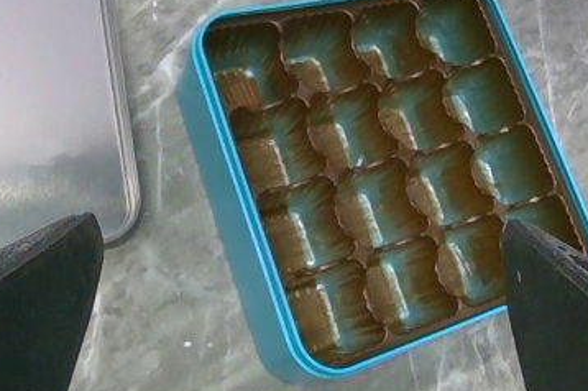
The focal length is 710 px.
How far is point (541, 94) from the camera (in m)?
0.481
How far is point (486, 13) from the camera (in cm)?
41.7
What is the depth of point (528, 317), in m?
0.130
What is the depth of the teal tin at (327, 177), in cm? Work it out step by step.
Physical size ≈ 19.4 cm
Endpoints: (215, 221), (537, 97)
Size in the image = √((537 - 215)² + (221 - 97)²) = 345 px
Distance = focal length × physical size / size in the image = 710 × 19.4 / 345 = 39.9 cm
